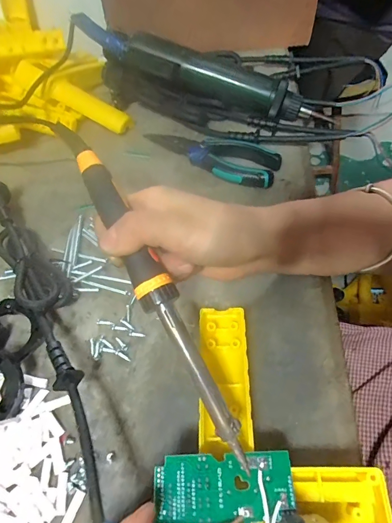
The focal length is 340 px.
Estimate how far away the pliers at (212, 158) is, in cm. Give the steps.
Edges: (144, 135), (279, 169)
Physical size across the line of sight ≈ 15.2 cm
Apparent size = √((279 - 144)² + (169 - 135)²) = 139 px
Distance = focal length × physical size / apparent size = 340 × 15.2 / 139 = 37.2 cm
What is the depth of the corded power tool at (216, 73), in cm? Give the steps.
Edges: (86, 36), (330, 119)
Physical size across the line of sight ≈ 29.1 cm
Apparent size = √((330 - 86)² + (119 - 36)²) = 258 px
Distance = focal length × physical size / apparent size = 340 × 29.1 / 258 = 38.3 cm
